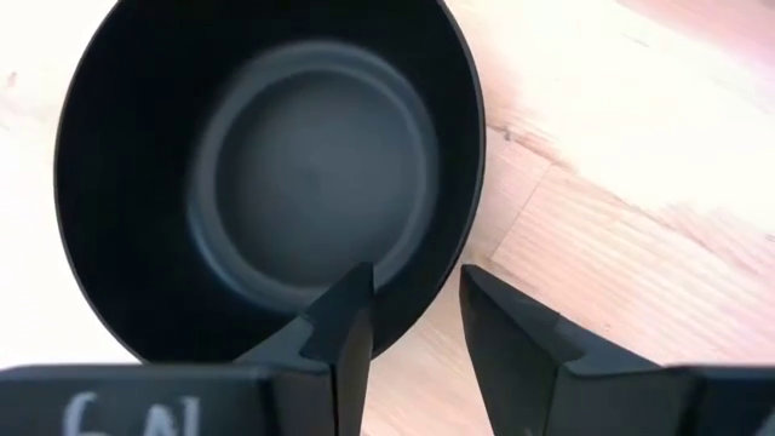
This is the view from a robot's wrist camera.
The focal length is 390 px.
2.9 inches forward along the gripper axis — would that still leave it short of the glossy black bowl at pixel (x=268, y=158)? yep
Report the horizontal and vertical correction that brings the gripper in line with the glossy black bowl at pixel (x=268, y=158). left: 2.7 inches, up: 0.6 inches
